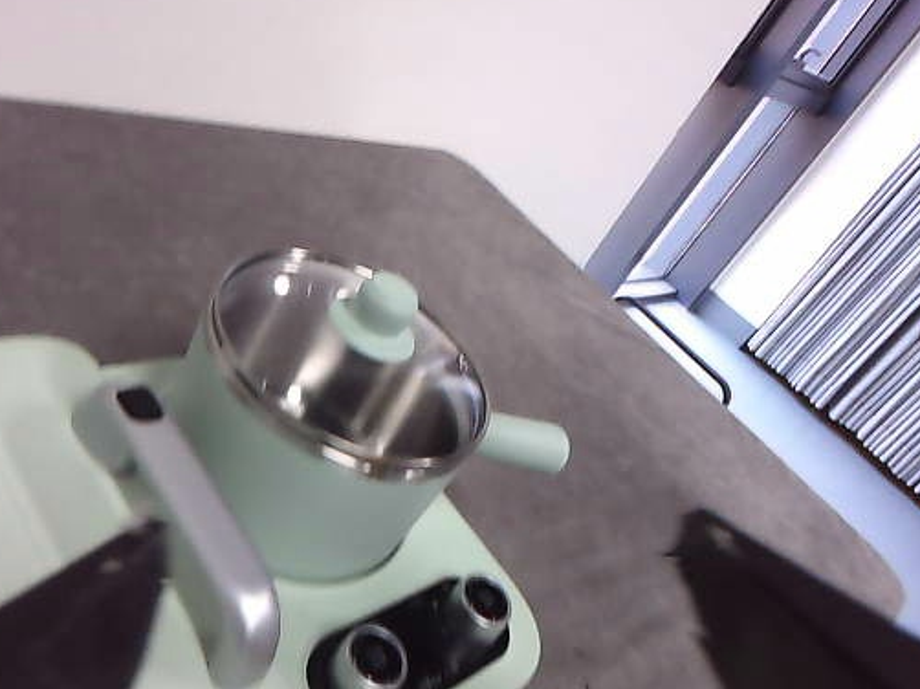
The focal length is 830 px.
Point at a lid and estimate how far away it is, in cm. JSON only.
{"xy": [328, 339], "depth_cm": 40.9}
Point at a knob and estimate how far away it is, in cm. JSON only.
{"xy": [369, 664], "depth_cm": 37.6}
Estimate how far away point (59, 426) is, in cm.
37.4
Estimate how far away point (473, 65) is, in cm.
109.5
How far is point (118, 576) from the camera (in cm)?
10.5
